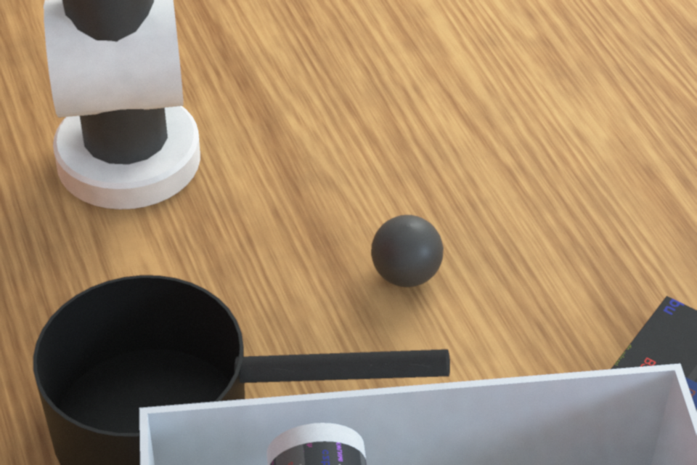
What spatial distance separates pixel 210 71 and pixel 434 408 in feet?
2.044

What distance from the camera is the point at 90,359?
4.382 feet

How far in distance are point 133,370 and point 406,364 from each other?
0.273 meters

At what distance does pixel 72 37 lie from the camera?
1381 mm

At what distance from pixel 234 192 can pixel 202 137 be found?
0.088m

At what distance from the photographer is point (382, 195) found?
150.4cm

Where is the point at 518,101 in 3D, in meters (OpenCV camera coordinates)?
(0.179, -0.138, 1.605)

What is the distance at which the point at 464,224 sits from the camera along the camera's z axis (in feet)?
4.844

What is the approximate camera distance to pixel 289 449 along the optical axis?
41.76 inches

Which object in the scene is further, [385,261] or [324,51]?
[324,51]

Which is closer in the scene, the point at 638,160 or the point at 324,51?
the point at 638,160

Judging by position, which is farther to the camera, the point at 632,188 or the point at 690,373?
the point at 632,188

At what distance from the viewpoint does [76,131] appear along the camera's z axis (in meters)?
1.515

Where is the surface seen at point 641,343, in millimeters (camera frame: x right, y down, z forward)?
(254, 96, 1326)

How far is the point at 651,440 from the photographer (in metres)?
1.193

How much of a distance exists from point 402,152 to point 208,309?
1.110 feet

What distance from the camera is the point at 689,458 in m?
1.113
